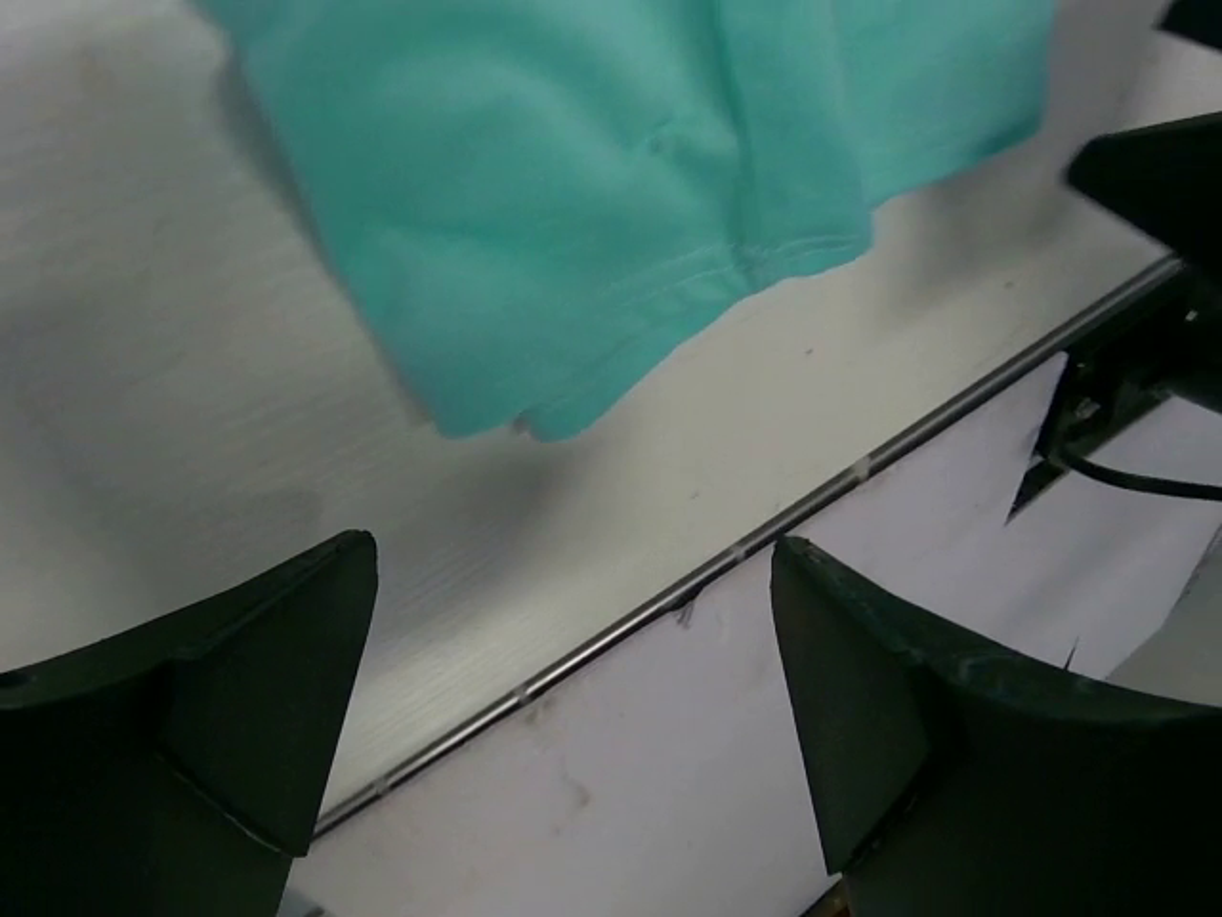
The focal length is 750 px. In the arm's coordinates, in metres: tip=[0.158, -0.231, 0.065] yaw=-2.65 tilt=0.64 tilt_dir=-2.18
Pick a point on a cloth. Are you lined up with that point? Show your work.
Cloth: pixel (548, 186)
Going straight down, the gripper lands at: (467, 440)
Offset right in the picture ≈ 0.021 m
Offset up in the picture ≈ 0.059 m
Picture right, in the arm's axes = (cos(yaw), sin(yaw)) = (cos(-2.65), sin(-2.65)) = (-0.882, -0.472)
Picture up, in the arm's axes = (-sin(yaw), cos(yaw)) = (0.472, -0.882)
Move = offset right × picture right + offset up × picture up = 0.021 × (-0.882, -0.472) + 0.059 × (0.472, -0.882) = (0.009, -0.062) m
Target = tip + move = (0.158, -0.231) + (0.009, -0.062) = (0.167, -0.293) m
Length of the move = √(0.009² + (-0.062)²) = 0.063 m
Lined up (within 0.02 m)? 0.063 ≥ 0.02, so no
